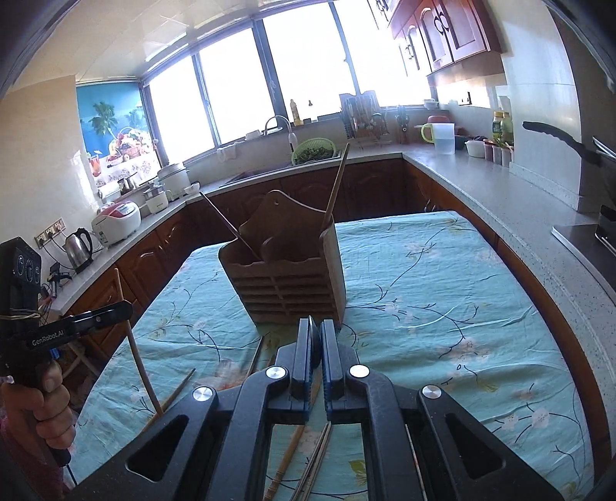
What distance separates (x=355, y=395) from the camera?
0.066m

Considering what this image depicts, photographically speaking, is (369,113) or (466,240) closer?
(466,240)

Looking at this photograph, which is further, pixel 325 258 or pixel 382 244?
pixel 382 244

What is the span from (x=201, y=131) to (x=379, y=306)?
2.290m

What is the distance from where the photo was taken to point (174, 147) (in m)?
1.910

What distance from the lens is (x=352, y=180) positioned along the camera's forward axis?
4.121ft

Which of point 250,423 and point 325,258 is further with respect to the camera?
point 325,258

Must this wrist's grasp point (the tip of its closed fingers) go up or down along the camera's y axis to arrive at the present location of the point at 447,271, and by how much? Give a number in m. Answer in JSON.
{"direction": "up", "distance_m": 0.024}

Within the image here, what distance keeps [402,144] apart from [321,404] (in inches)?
61.20

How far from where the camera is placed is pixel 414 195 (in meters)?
1.048

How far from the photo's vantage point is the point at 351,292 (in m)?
0.377

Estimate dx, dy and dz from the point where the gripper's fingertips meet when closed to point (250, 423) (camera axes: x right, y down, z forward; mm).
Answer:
(-17, 4, -80)

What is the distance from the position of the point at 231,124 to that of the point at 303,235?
2.041 metres

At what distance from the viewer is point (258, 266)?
28.9 cm

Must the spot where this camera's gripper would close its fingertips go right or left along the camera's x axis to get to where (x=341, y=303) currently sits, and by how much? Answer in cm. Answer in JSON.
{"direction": "right", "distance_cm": 3.9}

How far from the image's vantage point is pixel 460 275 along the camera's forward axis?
0.341 meters

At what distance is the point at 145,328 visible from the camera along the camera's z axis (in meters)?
0.411

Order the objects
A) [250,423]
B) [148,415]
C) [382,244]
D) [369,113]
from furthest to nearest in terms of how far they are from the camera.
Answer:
[369,113] → [382,244] → [148,415] → [250,423]

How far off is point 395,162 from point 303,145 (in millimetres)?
671

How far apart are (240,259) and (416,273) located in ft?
0.927

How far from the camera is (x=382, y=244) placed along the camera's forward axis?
478 millimetres

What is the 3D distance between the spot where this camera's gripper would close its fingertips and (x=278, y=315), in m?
0.216

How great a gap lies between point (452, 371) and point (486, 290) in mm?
159

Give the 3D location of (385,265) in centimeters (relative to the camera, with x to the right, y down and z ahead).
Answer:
(13.1, 0.2, 41.5)

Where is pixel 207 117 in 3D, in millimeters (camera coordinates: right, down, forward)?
(-978, -1353, 1729)

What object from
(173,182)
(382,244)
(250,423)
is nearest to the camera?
(250,423)

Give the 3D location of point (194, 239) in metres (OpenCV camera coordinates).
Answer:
(-0.835, -0.173, 1.515)
